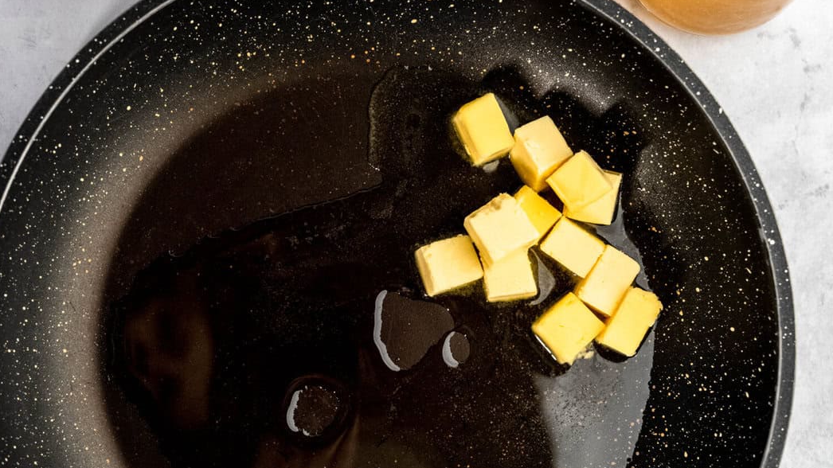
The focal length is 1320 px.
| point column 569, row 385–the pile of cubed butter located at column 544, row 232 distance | 62 millimetres |
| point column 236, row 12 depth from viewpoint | 520 millimetres |
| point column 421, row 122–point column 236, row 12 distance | 85 millimetres |
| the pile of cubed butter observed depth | 513 millimetres |
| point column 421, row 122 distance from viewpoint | 527 millimetres |
